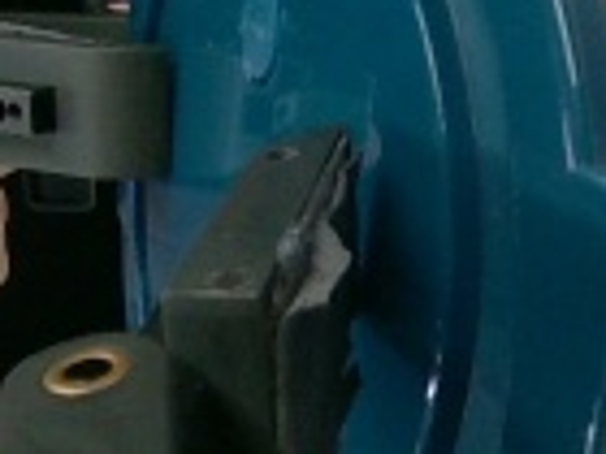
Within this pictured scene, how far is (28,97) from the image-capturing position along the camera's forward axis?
17.9 centimetres

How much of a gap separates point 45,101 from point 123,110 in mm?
13

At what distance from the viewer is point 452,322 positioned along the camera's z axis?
8.6 cm

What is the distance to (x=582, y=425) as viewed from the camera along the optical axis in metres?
0.07

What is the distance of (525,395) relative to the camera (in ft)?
0.26

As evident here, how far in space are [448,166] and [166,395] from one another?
0.03m

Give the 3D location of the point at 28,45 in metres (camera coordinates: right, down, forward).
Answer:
(-0.048, -0.033, 0.181)

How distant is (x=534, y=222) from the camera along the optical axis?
7.6cm

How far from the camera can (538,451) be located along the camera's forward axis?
7.8cm

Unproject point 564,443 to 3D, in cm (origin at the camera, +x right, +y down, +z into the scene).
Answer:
(2.1, 1.7, 7.4)

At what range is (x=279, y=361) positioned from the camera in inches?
2.78

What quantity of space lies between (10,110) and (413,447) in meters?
0.12

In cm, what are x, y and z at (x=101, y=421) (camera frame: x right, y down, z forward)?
(-1.2, 1.2, 6.3)

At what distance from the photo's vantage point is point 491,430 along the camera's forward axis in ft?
0.28

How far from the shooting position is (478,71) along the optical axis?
8.3 cm

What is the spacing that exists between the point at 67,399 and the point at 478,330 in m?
0.04
